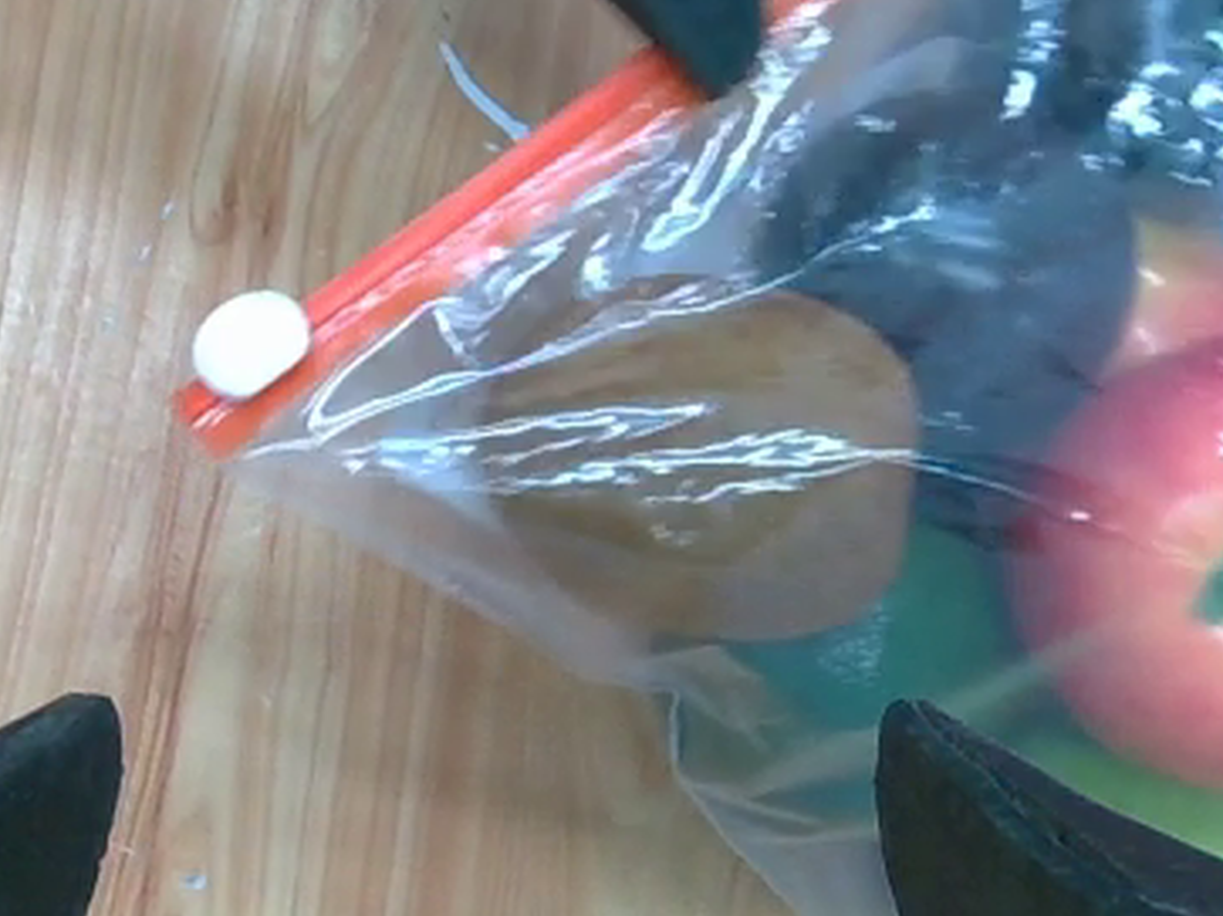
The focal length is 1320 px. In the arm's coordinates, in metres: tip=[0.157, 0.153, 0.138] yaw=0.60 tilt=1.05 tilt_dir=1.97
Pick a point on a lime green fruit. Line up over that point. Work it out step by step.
Lime green fruit: at (1214, 816)
Where the gripper would land: (311, 744)
Gap right in the picture ≈ 0.123 m
Gap up in the picture ≈ -0.011 m
Picture right, in the arm's axes = (cos(yaw), sin(yaw)) = (cos(0.60), sin(0.60)) = (0.825, 0.565)
Picture up, in the arm's axes = (-sin(yaw), cos(yaw)) = (-0.565, 0.825)
Move = gap right × picture right + gap up × picture up = 0.123 × (0.825, 0.565) + (-0.011) × (-0.565, 0.825) = (0.108, 0.060) m
New position = tip + move = (0.157, 0.153) + (0.108, 0.060) = (0.265, 0.213) m
Distance to move = √(0.108² + 0.060²) = 0.124 m
Already lined up (within 0.02 m)? 0.124 ≥ 0.02, so no
